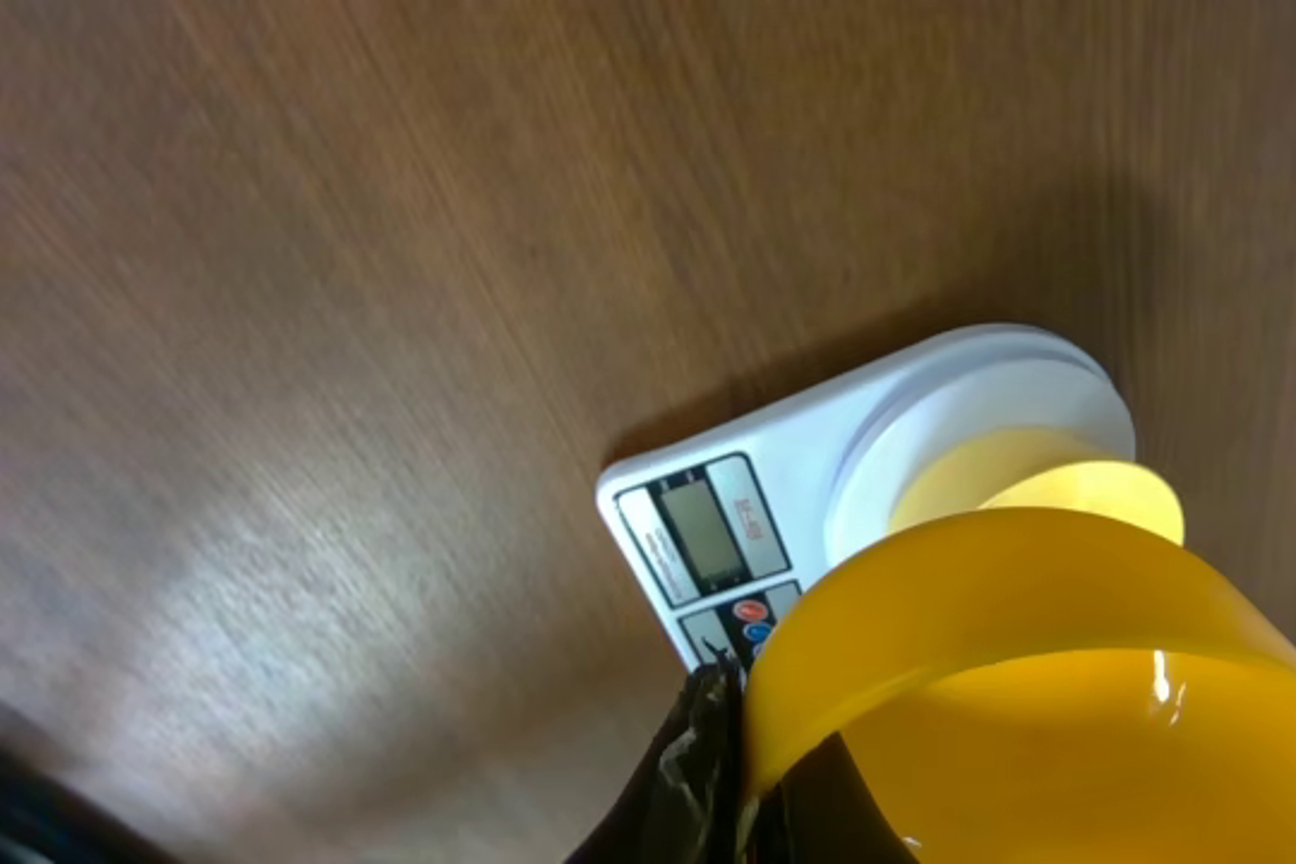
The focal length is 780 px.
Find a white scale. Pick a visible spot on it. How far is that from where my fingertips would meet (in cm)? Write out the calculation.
Where the fingertips would meet: at (759, 708), depth ≈ 9.5 cm
White scale: at (742, 507), depth ≈ 31.6 cm
Forward = object depth - fingertip depth = 31.6 - 9.5 = 22.1 cm
Right of the fingertips ≈ -0.9 cm
Down from the fingertips ≈ -0.4 cm
Total distance = sqrt(forward^2 + right^2 + down^2) = sqrt(22.1^2 + (-0.9)^2 + (-0.4)^2) = 22.1 cm
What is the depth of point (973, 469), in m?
0.285
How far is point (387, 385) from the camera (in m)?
0.273
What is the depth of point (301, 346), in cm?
25.8
